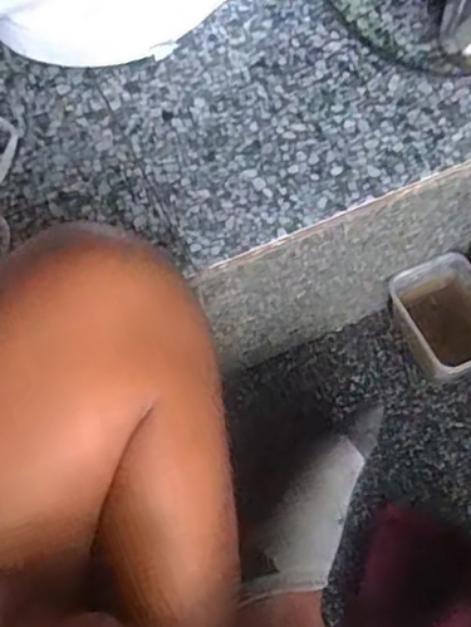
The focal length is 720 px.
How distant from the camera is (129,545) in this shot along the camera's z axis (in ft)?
1.326

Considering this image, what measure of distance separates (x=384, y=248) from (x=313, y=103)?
0.127 m

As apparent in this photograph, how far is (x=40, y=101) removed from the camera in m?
0.603

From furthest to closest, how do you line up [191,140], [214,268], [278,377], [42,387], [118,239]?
[278,377], [191,140], [214,268], [118,239], [42,387]

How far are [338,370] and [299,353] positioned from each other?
0.040 metres

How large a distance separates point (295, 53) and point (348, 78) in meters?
0.050

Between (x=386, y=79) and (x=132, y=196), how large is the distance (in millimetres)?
228

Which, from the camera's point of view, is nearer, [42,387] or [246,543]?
[42,387]

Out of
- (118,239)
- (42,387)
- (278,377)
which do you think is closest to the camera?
(42,387)

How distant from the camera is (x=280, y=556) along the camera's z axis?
52.4 cm

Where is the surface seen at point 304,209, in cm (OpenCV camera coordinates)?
(5.1, -7.4, 54.2)

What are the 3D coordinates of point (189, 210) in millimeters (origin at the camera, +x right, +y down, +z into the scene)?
(-34, -73, 545)

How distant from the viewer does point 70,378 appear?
0.389 metres

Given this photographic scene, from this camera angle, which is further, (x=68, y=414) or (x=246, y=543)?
(x=246, y=543)

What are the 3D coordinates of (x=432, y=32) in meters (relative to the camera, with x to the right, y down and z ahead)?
(0.165, -0.230, 0.632)

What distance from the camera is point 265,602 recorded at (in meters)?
0.508

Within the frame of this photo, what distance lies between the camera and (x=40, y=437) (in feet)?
1.273

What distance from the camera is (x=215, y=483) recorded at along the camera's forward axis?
0.436 m

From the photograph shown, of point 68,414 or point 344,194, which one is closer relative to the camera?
point 68,414

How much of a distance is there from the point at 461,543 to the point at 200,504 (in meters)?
0.253

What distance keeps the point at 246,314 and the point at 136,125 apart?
6.65 inches

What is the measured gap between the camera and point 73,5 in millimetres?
609

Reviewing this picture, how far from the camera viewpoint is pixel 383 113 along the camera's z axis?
0.589 meters
